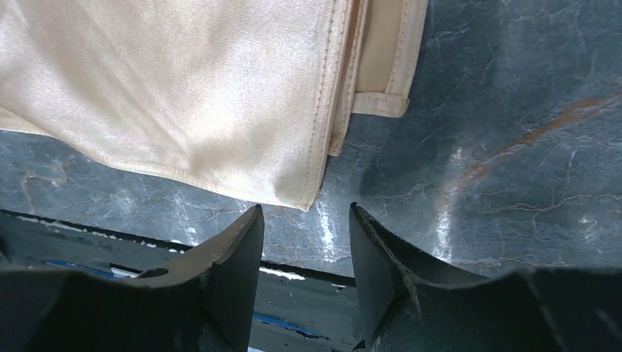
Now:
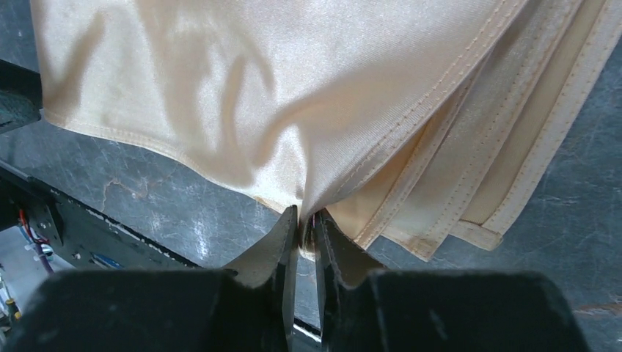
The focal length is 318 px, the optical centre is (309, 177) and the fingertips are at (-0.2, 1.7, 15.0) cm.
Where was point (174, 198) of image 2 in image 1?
[93, 171]
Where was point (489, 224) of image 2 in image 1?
[391, 86]
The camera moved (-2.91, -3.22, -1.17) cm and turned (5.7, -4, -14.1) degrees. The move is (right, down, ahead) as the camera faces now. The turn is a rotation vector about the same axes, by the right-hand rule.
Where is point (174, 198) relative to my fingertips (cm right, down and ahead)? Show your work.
Same point in image 1: (93, 171)
Lens distortion: small
With the camera's turn undone = (93, 171) rotated by (-5.7, 4, 14.1) degrees = (128, 155)
Shift in x = 128 − 174 = -46 px
Pixels from centre = 128 − 309 = -181 px
Depth = (focal length × move right − pixels from centre × move ahead) ÷ shift = (318 × (-2.91) − (-181) × (-1.17)) ÷ (-46) = (-925.38 − 211.77) ÷ (-46) = -1137.15 ÷ (-46) = 24.7 cm
Right of the camera = (x − centre x) × depth ÷ focal length = (174 − 309) × 24.7 ÷ 318 = -10.5 cm
Down from the camera = (y − centre y) × depth ÷ focal length = (198 − 177) × 24.7 ÷ 318 = 1.6 cm
From the fingertips = (right, down, depth) − fingertips = (-10.5, 1.6, 24.7) − (-0.2, 1.7, 15.0) = (-10.3, -0.1, 9.7) cm
Would the fingertips close on that exact spot? no
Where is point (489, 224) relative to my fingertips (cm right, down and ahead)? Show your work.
Same point in image 1: (391, 86)
Lens distortion: small
With the camera's turn undone = (391, 86) rotated by (-5.7, 4, 14.1) degrees = (429, 143)
Shift in y = 143 − 224 = -81 px
Pixels from centre = 143 − 177 = -34 px
Depth = (focal length × move down − pixels from centre × move ahead) ÷ shift = (318 × (-3.22) − (-34) × (-1.17)) ÷ (-81) = (-1023.96 − 39.78) ÷ (-81) = -1063.74 ÷ (-81) = 13.1 cm
Right of the camera = (x − centre x) × depth ÷ focal length = (489 − 309) × 13.1 ÷ 318 = 7.4 cm
Down from the camera = (y − centre y) × depth ÷ focal length = (224 − 177) × 13.1 ÷ 318 = 1.9 cm
From the fingertips = (right, down, depth) − fingertips = (7.4, 1.9, 13.1) − (-0.2, 1.7, 15.0) = (7.6, 0.2, -1.9) cm
Would the fingertips close on that exact spot? no
